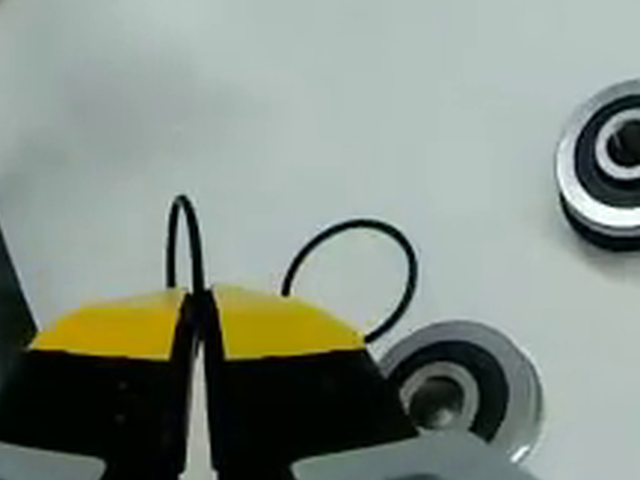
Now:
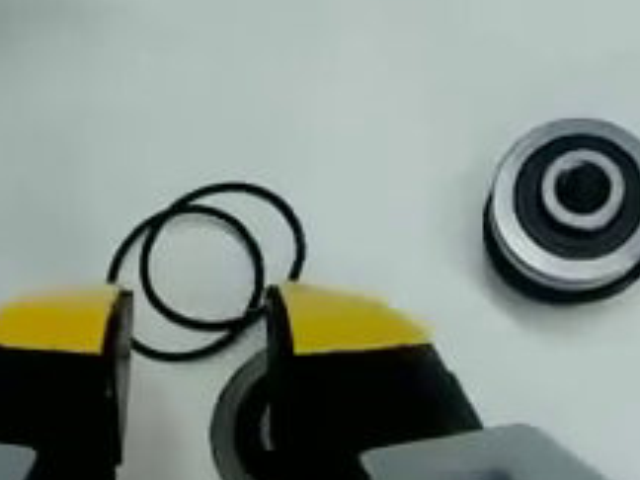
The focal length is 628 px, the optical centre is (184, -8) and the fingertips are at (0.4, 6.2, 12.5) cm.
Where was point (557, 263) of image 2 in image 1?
[622, 214]
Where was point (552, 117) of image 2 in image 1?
[597, 89]
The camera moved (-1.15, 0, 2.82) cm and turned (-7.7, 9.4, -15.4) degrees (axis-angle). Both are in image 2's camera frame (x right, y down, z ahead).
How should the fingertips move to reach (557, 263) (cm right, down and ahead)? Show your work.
Same point in image 1: (622, 214)
Lens distortion: noticeable, but triangulation still works here
Without the rotation = (622, 214) rotated by (7.7, -9.4, 15.4) degrees = (417, 190)
Shift in x = 417 - 557 = -140 px
Pixels from centre = 417 - 184 = 233 px
Depth = (focal length * move right - pixels from centre * move ahead) / shift = (628 * (-1.15) - 233 * 2.82) / (-140) = (-722.2 - 657.06) / (-140) = -1379.26 / (-140) = 9.9 cm
Right of the camera ~ 7.3 cm
Down from the camera ~ 5.3 cm
Offset = (right, down, depth) - fingertips = (7.3, 5.3, 9.9) - (0.4, 6.2, 12.5) = (6.9, -0.9, -2.6) cm
Between the fingers? no
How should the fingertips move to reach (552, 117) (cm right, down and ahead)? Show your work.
Same point in image 1: (597, 89)
Lens distortion: too large to triangulate
Depth by eye ~ 14.4 cm
Right of the camera ~ 9.8 cm
Down from the camera ~ 3.3 cm
Offset = (right, down, depth) - fingertips = (9.8, 3.3, 14.4) - (0.4, 6.2, 12.5) = (9.4, -2.9, 1.9) cm
Between the fingers? no
